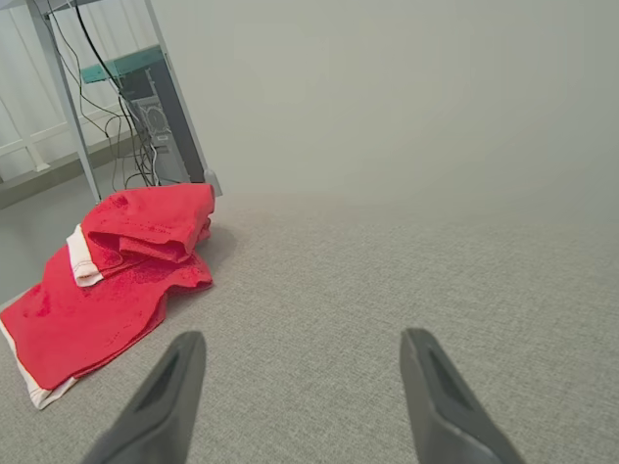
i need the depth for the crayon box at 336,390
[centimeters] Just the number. Not in the image.
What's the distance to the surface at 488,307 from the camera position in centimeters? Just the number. 27.3
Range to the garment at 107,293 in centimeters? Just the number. 37.3
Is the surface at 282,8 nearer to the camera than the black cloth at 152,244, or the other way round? Can't see any black cloth.
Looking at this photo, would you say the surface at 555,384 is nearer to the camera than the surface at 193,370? No.
